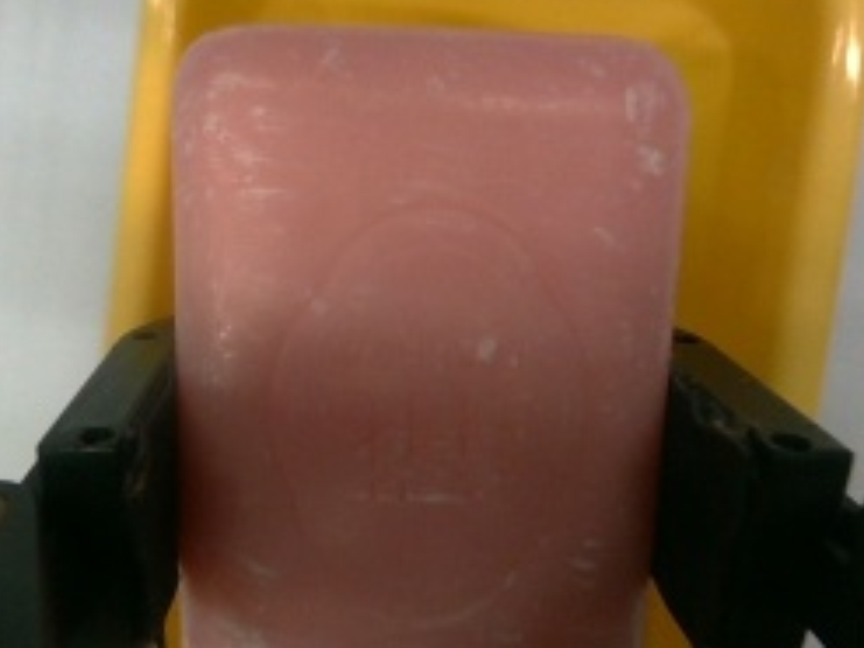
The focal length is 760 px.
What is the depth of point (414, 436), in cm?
7.0
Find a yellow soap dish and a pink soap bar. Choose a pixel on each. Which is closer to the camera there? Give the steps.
Yellow soap dish: pixel (816, 131), depth ≈ 9.0 cm
Pink soap bar: pixel (428, 355), depth ≈ 6.8 cm
Compare the depths: 6.8 < 9.0
Closer: pink soap bar
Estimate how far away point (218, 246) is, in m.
0.068
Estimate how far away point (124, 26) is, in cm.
13.8
